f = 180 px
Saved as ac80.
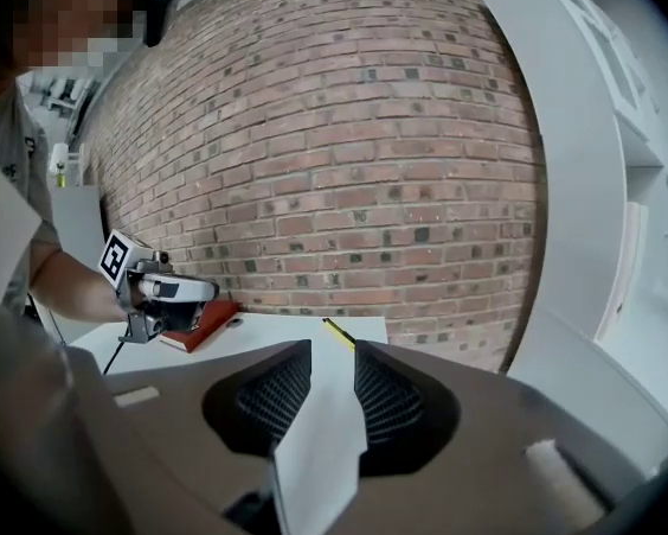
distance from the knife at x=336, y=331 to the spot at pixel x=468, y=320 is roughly 0.45 m
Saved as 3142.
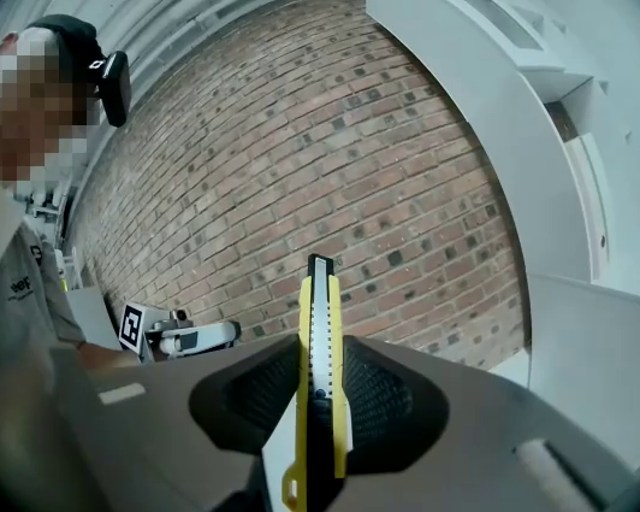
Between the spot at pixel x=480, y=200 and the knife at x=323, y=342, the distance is 0.67 m.
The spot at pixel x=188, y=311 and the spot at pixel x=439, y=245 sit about 1.01 m from each other.
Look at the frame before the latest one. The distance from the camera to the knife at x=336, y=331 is 0.48 m.
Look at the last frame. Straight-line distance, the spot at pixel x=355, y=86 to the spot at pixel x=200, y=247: 0.83 m.
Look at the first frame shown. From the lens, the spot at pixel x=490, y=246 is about 0.43 m away.
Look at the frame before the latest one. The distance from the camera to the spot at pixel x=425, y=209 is 0.43 m.
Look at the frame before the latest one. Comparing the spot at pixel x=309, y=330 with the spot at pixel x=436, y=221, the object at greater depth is the spot at pixel x=309, y=330.
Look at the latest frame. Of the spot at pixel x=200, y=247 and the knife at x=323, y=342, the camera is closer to the knife at x=323, y=342.
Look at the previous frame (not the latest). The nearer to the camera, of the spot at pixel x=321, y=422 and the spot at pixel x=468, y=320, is the spot at pixel x=321, y=422.
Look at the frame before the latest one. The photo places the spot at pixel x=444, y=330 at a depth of 0.54 m.
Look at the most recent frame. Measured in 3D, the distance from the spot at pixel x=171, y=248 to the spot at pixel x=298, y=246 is 0.59 m.
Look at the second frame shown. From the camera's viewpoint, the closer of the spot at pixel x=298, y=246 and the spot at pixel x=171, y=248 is the spot at pixel x=298, y=246.
